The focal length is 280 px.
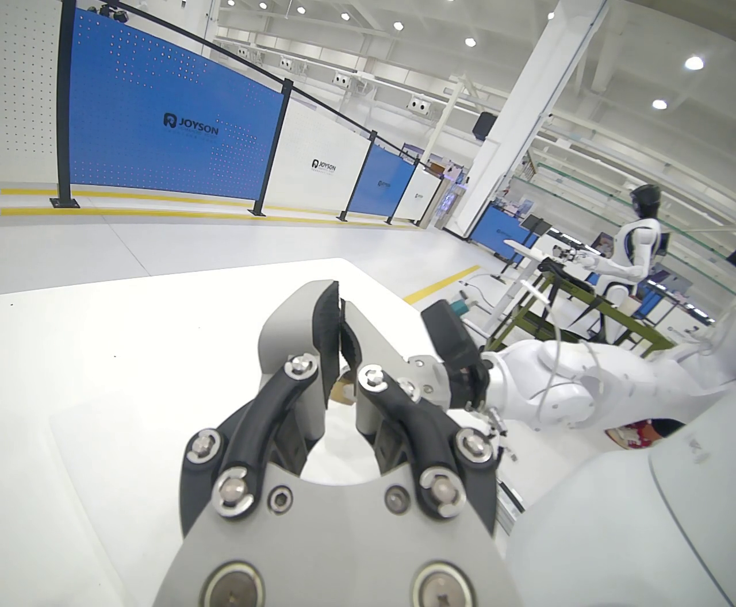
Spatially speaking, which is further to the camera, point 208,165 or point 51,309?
point 208,165

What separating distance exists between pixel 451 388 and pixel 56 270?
1680 millimetres

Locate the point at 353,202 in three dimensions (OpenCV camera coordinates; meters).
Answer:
(0.071, -1.442, 3.781)

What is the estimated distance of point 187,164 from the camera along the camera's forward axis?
197.0 cm

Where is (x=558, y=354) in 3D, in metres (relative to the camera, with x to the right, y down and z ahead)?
(0.239, 0.055, 0.303)

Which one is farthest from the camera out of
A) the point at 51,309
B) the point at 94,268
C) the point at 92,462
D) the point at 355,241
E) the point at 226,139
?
the point at 355,241

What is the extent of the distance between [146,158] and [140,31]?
0.706 meters

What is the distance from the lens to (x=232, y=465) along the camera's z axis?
6.6 centimetres

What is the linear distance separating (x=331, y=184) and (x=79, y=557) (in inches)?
137.70

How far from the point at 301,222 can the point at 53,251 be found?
6.730 ft

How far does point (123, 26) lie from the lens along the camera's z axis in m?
1.274

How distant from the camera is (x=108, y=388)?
0.992ft

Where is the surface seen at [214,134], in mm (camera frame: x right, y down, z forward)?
(-998, -1284, 1986)

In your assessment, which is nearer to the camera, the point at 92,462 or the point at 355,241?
the point at 92,462

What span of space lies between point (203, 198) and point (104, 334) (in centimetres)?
231.8

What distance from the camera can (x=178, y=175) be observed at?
77.32 inches

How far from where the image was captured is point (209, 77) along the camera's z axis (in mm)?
1744

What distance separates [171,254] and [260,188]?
1.292 m

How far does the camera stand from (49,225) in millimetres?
1340

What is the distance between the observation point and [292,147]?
2.579 metres

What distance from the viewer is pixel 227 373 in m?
0.386

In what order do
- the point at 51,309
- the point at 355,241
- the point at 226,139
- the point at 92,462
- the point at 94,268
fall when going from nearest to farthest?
1. the point at 92,462
2. the point at 51,309
3. the point at 94,268
4. the point at 226,139
5. the point at 355,241

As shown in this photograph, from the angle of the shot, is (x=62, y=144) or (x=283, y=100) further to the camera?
(x=283, y=100)
